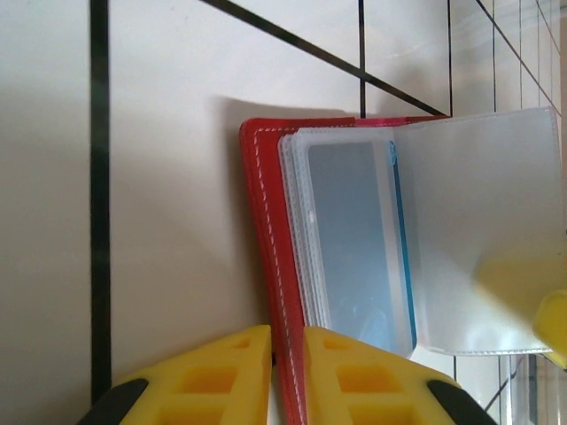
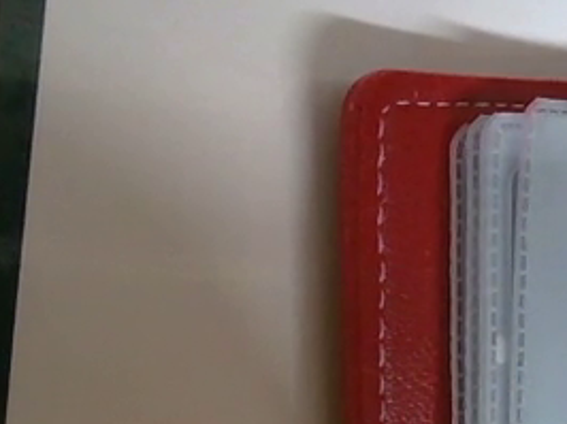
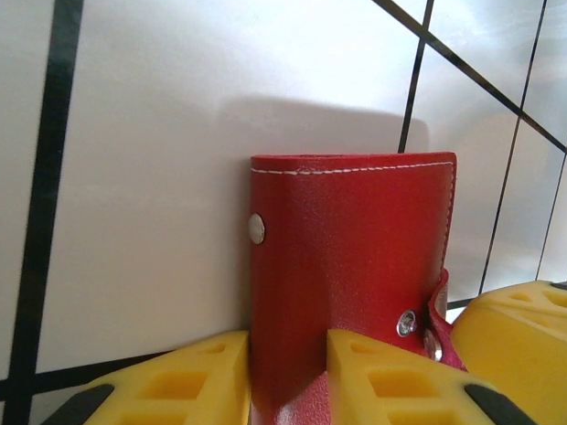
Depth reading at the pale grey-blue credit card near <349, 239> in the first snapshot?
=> That's 11.3 cm.
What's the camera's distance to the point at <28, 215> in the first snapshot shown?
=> Around 6.3 cm.
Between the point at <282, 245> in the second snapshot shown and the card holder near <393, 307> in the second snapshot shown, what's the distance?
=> That's roughly 1.3 cm.
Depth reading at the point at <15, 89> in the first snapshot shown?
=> Somewhere near 6.2 cm.
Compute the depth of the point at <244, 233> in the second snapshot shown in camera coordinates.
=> It's 8.5 cm away.
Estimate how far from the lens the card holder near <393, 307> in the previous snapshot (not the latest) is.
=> About 8.8 cm.
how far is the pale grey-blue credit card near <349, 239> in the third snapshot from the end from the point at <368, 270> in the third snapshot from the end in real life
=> It's about 1.5 cm.
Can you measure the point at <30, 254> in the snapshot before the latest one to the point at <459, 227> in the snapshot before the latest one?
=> About 4.4 cm.
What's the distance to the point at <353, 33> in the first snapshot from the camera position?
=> It's 13.7 cm away.
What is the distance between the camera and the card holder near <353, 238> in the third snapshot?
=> 9.0 cm, roughly.
